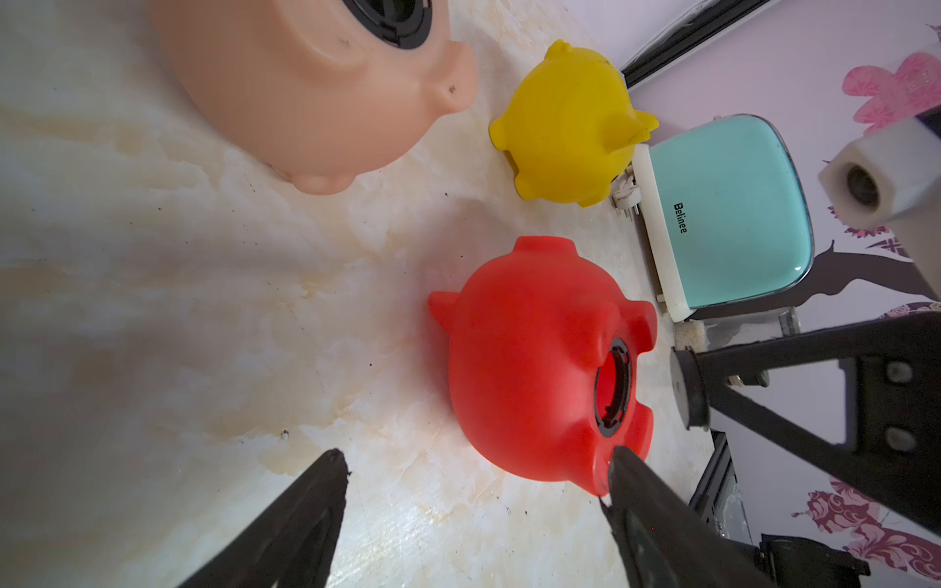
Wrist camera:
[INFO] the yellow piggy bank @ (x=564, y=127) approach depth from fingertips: 212 millimeters
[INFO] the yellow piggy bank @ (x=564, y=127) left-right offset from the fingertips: 70 millimeters right
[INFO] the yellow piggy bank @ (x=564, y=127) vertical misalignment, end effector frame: 73 millimeters up
